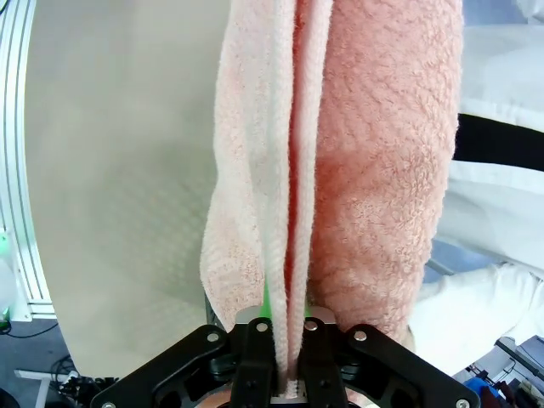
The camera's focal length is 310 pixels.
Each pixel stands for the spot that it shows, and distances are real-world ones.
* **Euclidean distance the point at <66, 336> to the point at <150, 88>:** 499 mm
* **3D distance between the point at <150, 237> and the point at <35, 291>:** 399 mm
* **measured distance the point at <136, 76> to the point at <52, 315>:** 606 mm
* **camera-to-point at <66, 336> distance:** 481 mm
